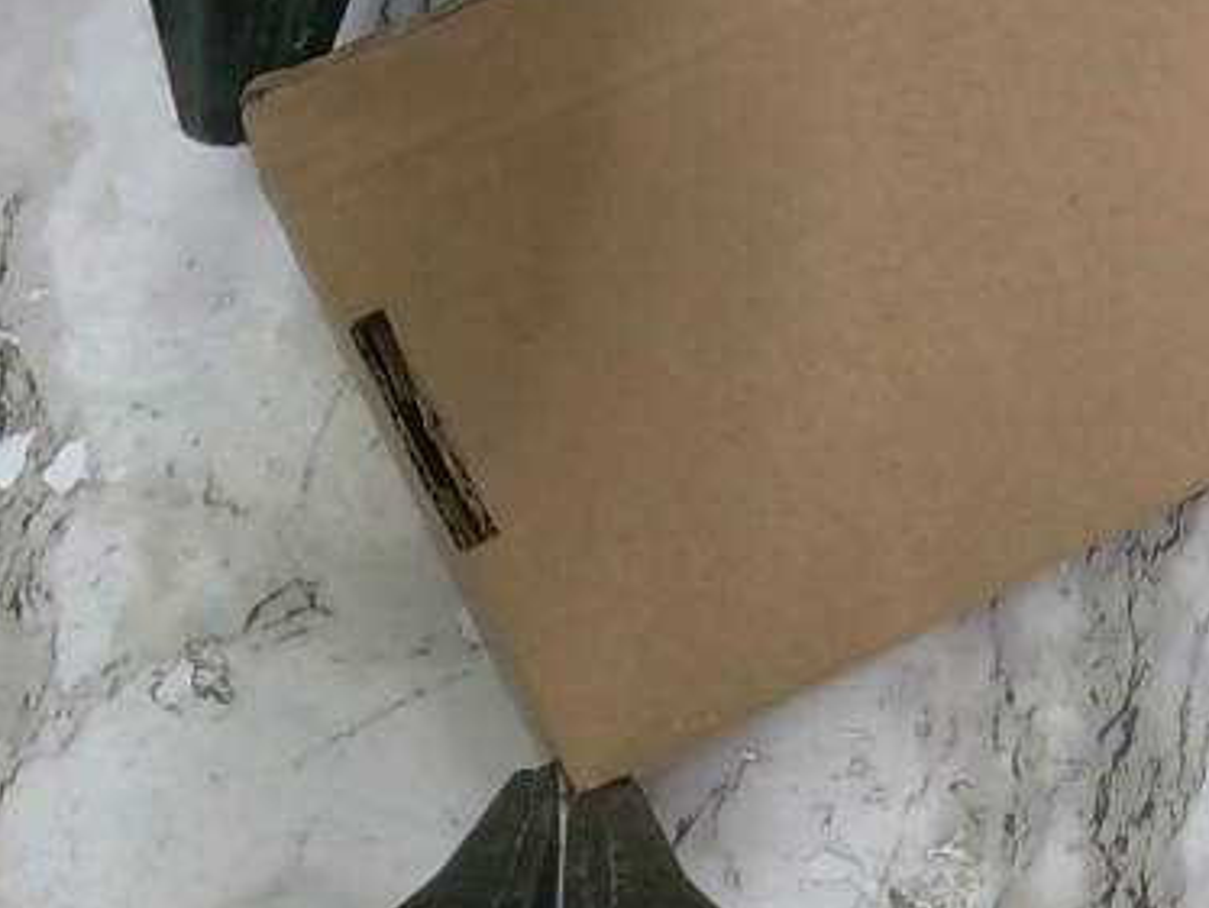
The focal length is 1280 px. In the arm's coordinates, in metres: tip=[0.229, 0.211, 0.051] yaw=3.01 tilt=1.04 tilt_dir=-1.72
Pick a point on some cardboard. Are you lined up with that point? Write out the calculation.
Cardboard: at (864, 227)
Spot straight below the gripper: (564, 804)
Error right in the image ≈ 0.035 m
Error up in the image ≈ 0.064 m
Image right, in the arm's axes = (cos(yaw), sin(yaw)) = (cos(3.01), sin(3.01)) = (-0.991, 0.131)
Image up, in the arm's axes = (-sin(yaw), cos(yaw)) = (-0.131, -0.991)
Move = error right × image right + error up × image up = 0.035 × (-0.991, 0.131) + 0.064 × (-0.131, -0.991) = (-0.043, -0.059) m
Target = tip + move = (0.229, 0.211) + (-0.043, -0.059) = (0.186, 0.152) m
Length of the move = √((-0.043)² + (-0.059)²) = 0.073 m
Lined up (within 0.02 m)? 0.073 ≥ 0.02, so no
